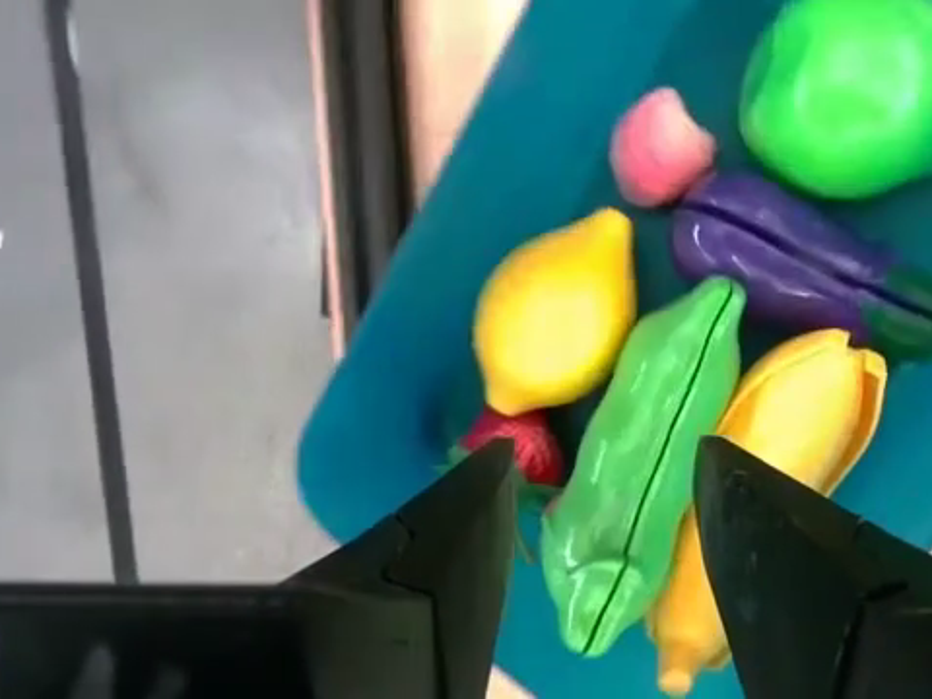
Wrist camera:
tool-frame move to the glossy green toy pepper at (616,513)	Right by 0.5 cm / down by 2.7 cm / forward by 2.6 cm
